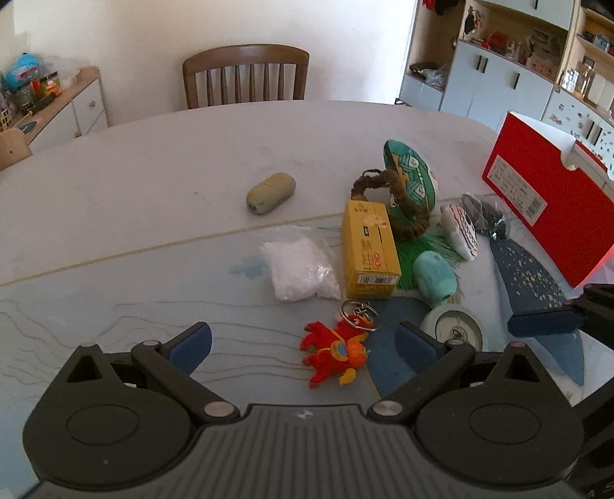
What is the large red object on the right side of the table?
It is a red box with a white label on its side.

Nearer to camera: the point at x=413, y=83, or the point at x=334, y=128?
point at x=334, y=128

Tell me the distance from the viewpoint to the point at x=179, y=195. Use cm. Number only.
24.4

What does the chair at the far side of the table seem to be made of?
Wood

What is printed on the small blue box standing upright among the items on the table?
The small upright box is yellow, not blue, and it has dark printing and a barcode on it.

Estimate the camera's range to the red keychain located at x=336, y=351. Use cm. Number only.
16.1

